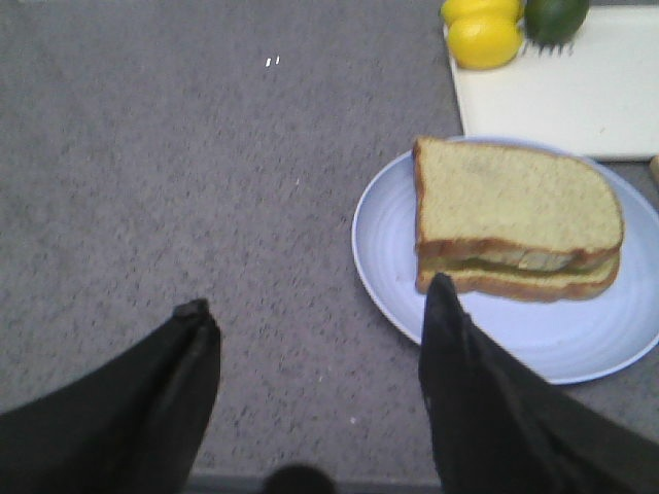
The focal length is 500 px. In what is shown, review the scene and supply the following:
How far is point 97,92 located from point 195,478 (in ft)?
1.44

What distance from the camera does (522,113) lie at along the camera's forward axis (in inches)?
19.55

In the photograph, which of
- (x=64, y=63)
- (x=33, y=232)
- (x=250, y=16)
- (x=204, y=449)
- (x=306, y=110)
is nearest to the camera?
(x=204, y=449)

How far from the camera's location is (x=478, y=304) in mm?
365

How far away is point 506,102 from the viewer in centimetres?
50.9

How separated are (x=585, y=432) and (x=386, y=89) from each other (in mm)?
503

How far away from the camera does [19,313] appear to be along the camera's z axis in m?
0.39

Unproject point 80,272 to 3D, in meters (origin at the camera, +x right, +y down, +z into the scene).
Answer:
(-0.200, 0.038, 0.407)

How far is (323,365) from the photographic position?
342 millimetres

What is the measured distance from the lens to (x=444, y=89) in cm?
53.5

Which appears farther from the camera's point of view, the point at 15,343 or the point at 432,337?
the point at 15,343

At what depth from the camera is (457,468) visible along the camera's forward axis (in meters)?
0.10

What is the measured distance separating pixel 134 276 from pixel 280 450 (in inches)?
7.17

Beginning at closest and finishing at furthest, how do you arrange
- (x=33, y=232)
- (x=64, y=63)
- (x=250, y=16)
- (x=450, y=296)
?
(x=450, y=296)
(x=33, y=232)
(x=64, y=63)
(x=250, y=16)

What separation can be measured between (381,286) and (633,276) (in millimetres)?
182

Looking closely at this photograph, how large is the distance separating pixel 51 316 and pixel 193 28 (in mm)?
419

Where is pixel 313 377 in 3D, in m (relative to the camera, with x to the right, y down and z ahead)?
(-0.011, 0.102, 0.338)

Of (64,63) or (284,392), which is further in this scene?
(64,63)

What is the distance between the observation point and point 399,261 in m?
0.39

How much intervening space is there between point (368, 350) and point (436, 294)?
0.24m

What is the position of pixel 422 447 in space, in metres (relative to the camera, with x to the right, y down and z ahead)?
(0.055, 0.134, 0.305)

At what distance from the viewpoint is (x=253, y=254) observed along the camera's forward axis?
40.7 centimetres

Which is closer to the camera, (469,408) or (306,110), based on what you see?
(469,408)
